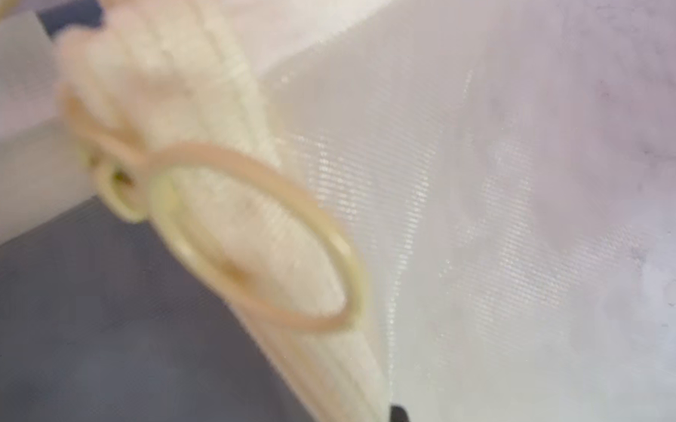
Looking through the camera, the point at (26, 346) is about 104 mm away.
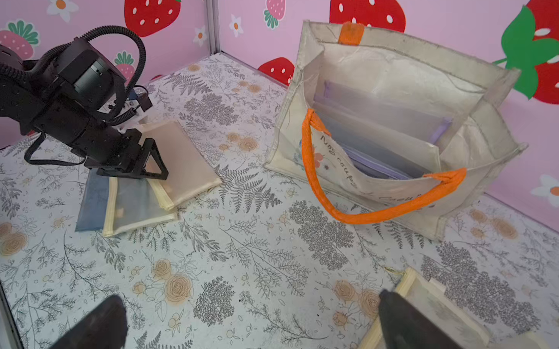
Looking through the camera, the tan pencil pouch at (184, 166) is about 520 mm away.
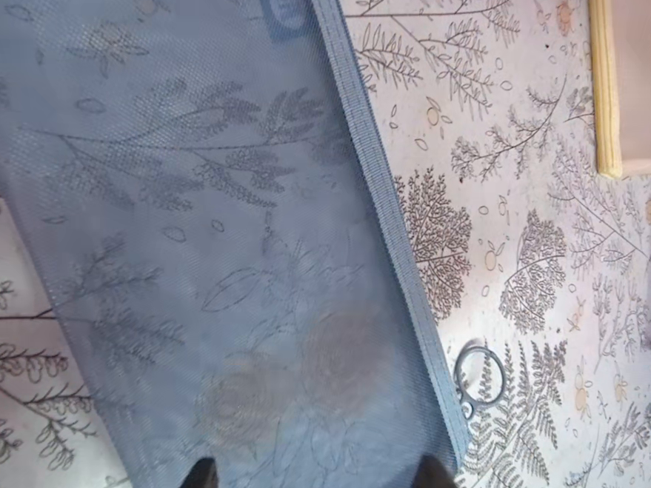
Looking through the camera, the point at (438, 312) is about 210 mm away.
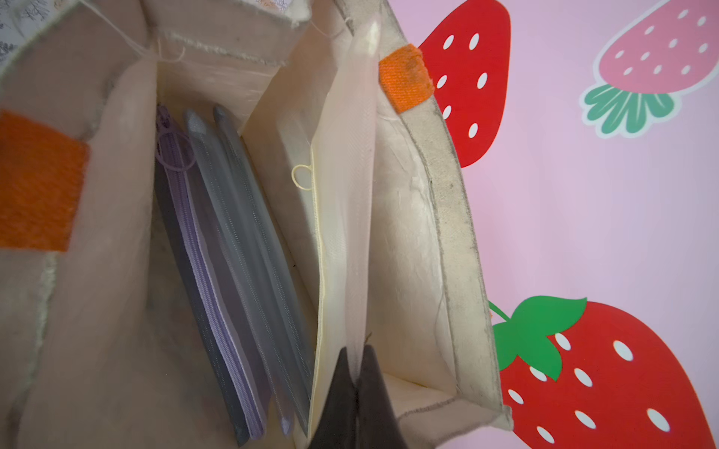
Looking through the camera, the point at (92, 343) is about 115 mm away.
